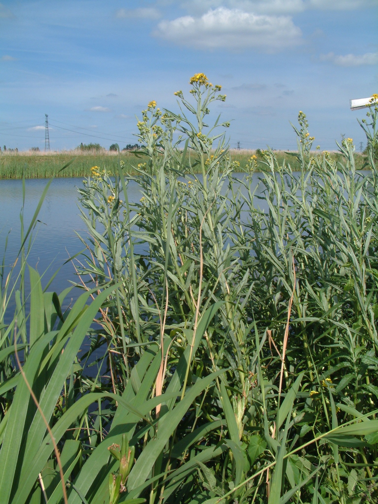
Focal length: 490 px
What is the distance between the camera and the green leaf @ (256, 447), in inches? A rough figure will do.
37 inches.

